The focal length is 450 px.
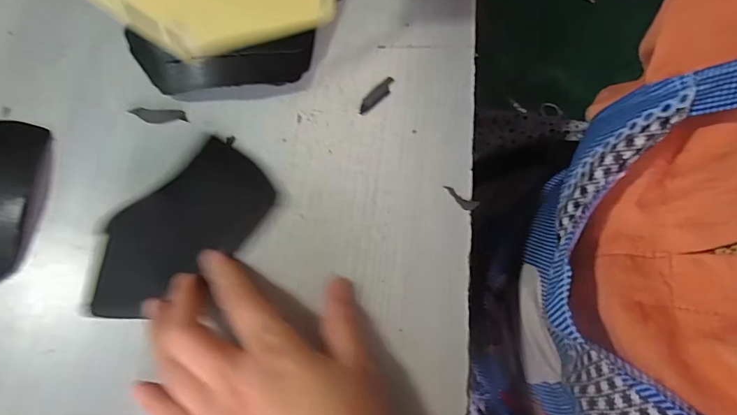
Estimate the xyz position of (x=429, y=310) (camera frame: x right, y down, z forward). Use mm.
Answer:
(38, 65, 288)

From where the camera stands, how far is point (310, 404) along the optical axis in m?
0.226

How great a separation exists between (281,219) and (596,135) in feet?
0.674

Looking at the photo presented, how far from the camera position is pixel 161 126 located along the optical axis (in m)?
0.322

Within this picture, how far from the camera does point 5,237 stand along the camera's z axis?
298 mm

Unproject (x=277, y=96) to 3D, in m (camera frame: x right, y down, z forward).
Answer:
(-0.067, -0.082, 0.331)

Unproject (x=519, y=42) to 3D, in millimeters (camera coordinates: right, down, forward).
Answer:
(399, -437, 1187)

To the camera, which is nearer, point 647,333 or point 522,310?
point 647,333

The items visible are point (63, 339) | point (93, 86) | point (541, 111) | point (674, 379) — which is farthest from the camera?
point (541, 111)

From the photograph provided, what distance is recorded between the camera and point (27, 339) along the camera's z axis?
28.0cm

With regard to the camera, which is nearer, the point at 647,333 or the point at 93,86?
the point at 647,333

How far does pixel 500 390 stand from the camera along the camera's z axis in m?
0.368

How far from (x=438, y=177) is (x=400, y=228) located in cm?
4.6

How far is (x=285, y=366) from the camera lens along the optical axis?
0.766ft

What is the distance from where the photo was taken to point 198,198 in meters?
0.297

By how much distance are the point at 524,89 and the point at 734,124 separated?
3.813 feet

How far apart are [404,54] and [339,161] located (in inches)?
3.93

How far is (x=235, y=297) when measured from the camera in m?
0.256

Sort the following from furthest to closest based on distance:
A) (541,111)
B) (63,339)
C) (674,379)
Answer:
1. (541,111)
2. (63,339)
3. (674,379)

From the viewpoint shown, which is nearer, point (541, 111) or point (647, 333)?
point (647, 333)

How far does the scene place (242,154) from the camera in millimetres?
320

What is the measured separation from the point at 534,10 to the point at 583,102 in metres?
0.327

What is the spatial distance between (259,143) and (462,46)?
0.169 metres
